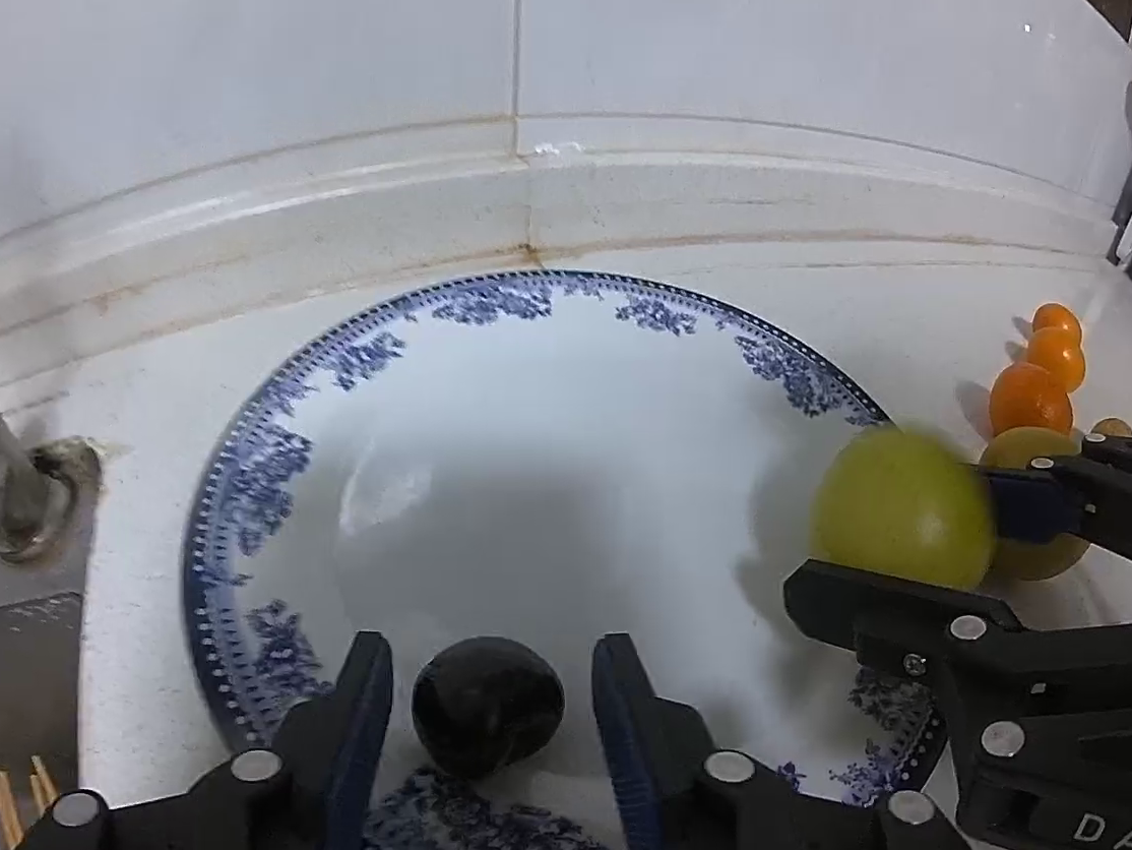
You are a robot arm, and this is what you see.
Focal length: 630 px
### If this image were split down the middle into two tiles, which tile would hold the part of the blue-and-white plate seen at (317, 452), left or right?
left

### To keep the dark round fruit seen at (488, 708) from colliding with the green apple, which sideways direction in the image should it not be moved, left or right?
right

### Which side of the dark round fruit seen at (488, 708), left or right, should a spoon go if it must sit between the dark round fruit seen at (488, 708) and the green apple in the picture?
right

